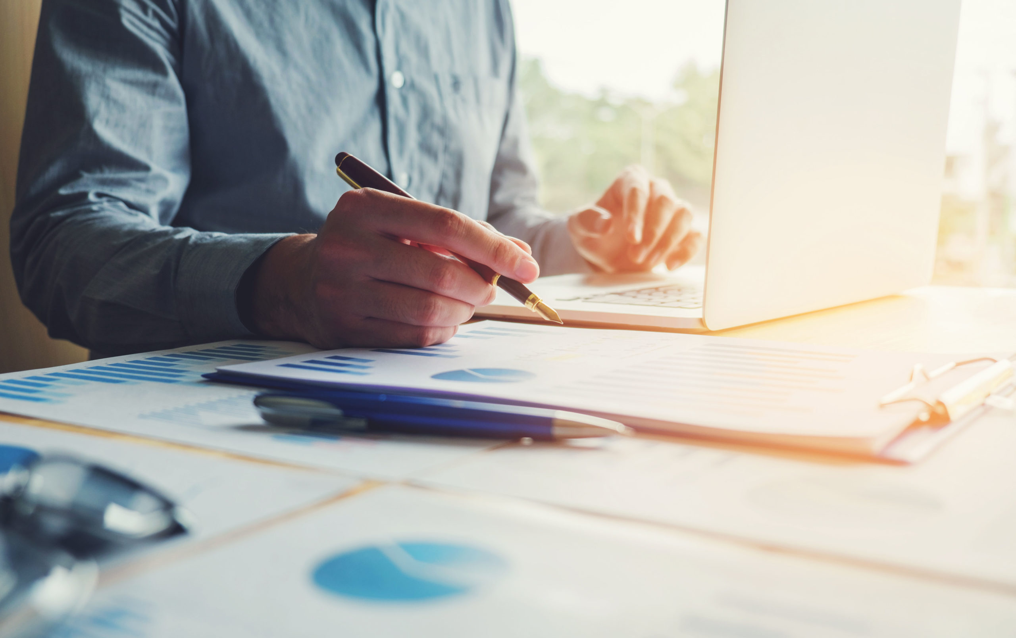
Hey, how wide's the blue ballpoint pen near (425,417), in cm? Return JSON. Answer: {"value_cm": 1.1}
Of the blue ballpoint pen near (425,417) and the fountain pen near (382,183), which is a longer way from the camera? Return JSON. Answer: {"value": "fountain pen"}
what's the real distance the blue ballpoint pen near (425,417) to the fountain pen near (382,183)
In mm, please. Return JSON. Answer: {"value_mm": 194}
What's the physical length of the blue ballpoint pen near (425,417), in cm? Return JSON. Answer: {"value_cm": 12.3}
